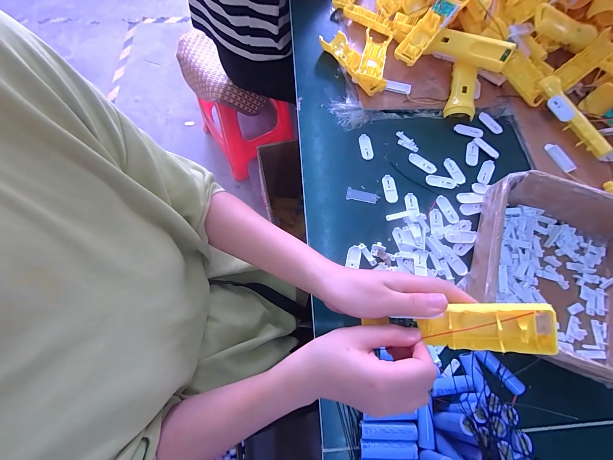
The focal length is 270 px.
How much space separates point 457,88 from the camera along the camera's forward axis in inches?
19.56

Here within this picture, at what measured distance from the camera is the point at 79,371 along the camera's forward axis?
0.606ft

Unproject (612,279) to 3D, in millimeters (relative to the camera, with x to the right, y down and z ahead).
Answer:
(427, 69, 375)

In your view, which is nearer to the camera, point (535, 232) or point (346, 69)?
point (535, 232)

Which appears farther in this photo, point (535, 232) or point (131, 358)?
point (535, 232)

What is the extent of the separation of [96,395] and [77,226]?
4.82 inches

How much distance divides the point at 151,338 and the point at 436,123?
1.796ft

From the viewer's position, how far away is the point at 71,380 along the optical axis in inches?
7.04

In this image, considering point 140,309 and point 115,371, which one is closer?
point 115,371

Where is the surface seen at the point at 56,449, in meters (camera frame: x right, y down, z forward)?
(-0.153, 0.134, 0.164)

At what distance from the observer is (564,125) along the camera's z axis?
0.481 m

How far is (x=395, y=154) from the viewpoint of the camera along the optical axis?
47.2 centimetres

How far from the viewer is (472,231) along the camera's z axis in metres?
0.422

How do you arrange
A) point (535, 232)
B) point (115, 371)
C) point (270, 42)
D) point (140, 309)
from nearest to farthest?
point (115, 371)
point (140, 309)
point (535, 232)
point (270, 42)

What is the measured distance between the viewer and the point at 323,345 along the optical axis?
0.249 metres

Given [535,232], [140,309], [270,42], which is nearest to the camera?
[140,309]

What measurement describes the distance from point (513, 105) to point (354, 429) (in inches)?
23.92

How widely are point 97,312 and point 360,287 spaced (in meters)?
0.214

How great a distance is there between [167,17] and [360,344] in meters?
2.249

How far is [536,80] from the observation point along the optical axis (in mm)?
487

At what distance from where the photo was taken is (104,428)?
0.198 metres

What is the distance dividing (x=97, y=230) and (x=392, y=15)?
2.202 ft

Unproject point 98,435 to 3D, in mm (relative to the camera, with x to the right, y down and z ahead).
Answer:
(-149, 147, 193)
